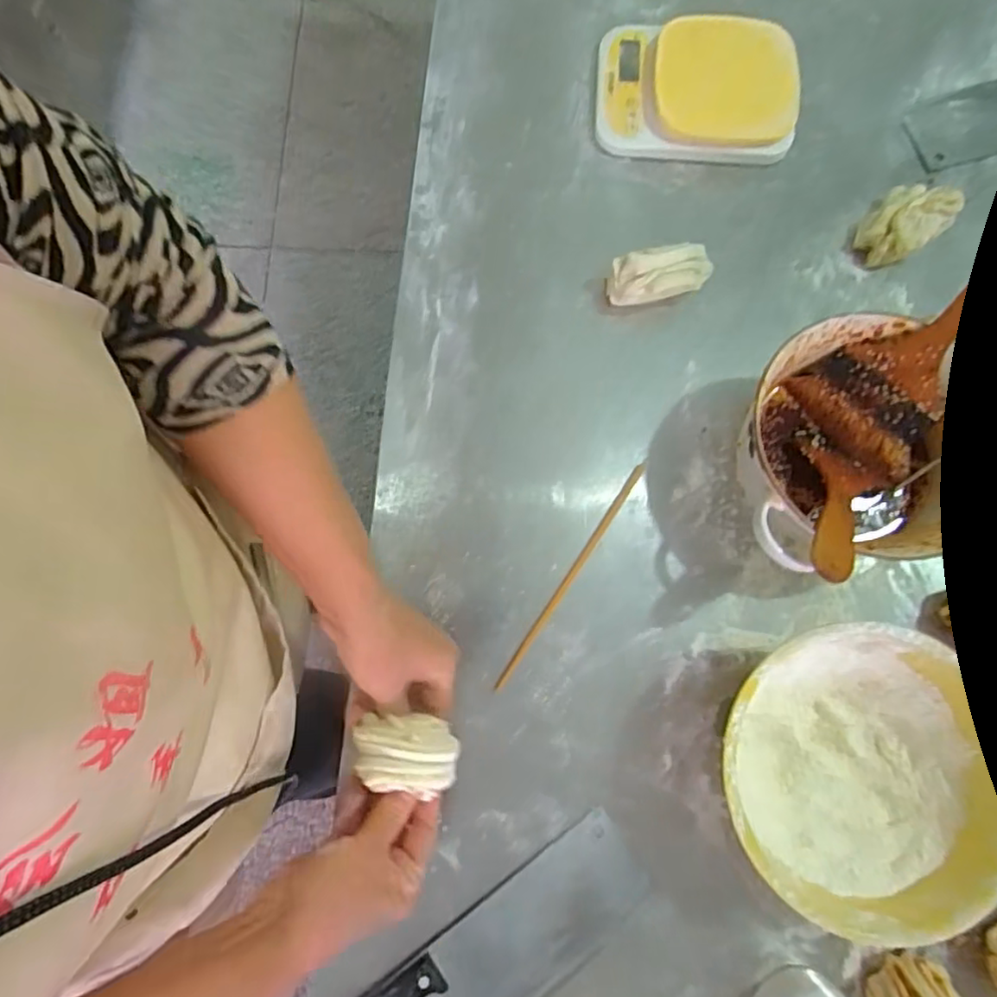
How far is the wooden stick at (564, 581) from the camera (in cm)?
55.0
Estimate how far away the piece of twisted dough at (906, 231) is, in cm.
60.0
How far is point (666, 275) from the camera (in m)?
0.564
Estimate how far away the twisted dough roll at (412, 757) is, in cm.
42.3
